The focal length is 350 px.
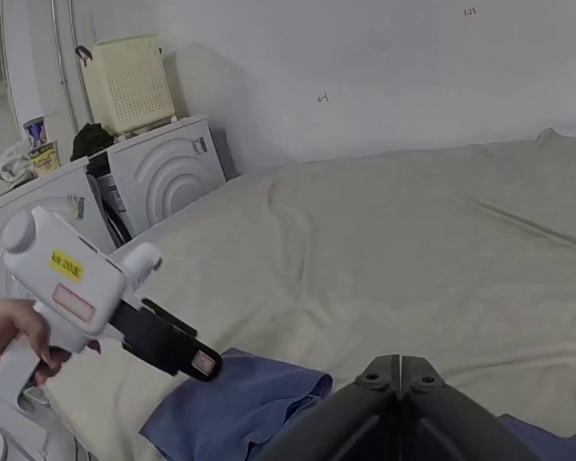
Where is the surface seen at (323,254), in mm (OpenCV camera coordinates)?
(64, 43, 640)

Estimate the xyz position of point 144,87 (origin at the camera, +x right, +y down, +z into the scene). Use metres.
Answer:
(-0.764, -0.682, 1.634)

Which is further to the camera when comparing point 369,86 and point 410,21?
point 369,86

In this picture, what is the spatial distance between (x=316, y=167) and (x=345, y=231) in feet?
2.204

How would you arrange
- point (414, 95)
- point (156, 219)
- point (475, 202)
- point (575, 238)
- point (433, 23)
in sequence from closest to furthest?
point (575, 238) < point (475, 202) < point (433, 23) < point (414, 95) < point (156, 219)

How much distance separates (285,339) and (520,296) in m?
0.306

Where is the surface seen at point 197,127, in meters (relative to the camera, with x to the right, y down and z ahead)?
(-0.446, -0.467, 1.624)

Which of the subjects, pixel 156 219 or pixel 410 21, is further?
pixel 156 219

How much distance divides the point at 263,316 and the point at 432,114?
98.7 centimetres

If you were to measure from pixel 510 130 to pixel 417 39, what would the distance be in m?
0.464

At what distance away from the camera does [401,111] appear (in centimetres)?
120.9

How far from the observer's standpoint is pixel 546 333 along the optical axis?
0.289 metres

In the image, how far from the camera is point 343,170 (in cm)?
115.5

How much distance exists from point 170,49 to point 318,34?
3.333 ft

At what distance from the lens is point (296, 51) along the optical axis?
1.363m

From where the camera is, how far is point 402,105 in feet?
3.925

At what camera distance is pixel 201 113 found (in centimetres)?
187.4

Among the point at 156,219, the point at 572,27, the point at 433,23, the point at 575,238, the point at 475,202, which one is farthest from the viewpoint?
the point at 156,219

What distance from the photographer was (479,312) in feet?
1.195

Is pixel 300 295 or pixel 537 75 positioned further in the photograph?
pixel 537 75

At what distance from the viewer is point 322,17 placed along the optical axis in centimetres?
122.7

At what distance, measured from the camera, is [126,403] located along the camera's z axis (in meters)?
0.453

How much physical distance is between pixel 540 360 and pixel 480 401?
7.6 cm
